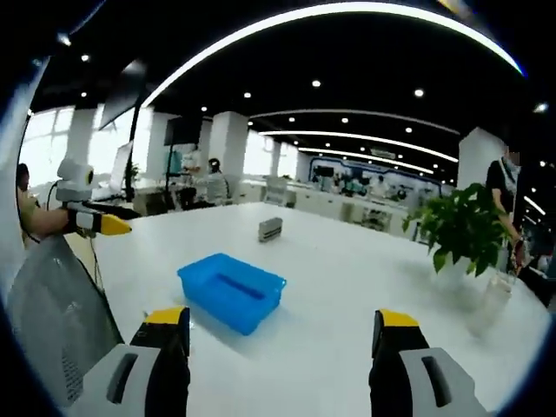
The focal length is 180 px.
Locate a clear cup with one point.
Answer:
(488, 304)

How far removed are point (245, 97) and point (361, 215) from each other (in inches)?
150.29

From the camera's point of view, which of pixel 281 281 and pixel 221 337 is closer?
pixel 221 337

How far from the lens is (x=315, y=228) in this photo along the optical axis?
2.897 feet

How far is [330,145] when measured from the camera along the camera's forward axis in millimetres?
5229

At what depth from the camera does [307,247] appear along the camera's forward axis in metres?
0.627

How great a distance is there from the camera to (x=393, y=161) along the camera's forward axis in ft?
14.460

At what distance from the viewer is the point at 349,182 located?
5.139 metres

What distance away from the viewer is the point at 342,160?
17.231 feet

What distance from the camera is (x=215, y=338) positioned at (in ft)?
0.716

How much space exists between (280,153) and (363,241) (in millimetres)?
4939

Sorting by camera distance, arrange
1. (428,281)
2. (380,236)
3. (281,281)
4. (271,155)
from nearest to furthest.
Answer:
(281,281) → (428,281) → (380,236) → (271,155)

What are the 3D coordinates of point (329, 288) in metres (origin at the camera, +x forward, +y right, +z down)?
(0.389, 0.112, 0.154)

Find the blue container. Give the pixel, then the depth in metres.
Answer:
(233, 291), 0.335 metres

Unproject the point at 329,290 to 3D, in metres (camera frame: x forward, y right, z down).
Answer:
(0.383, 0.111, 0.156)

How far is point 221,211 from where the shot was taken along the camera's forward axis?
973 mm

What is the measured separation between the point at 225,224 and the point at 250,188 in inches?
111.06

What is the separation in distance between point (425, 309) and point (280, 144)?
543.2 cm

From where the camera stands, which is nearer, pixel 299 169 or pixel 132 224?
pixel 132 224
